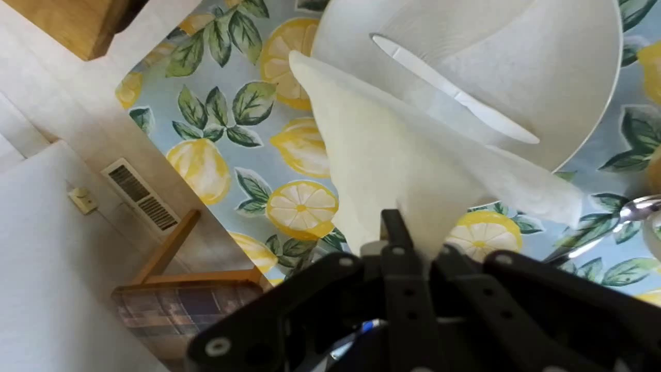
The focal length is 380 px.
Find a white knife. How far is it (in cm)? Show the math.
Location: (454, 90)
Opposite edges: (371, 36), (530, 143)
Size in the image = sqrt((530 - 371)^2 + (143 - 36)^2) = 192 px
Actual size: about 15.7 cm
Depth = focal length * actual size / size in the image = 380 * 15.7 / 192 = 31.1 cm
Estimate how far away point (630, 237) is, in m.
0.360
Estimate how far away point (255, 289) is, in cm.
93.1
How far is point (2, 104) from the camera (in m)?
1.275
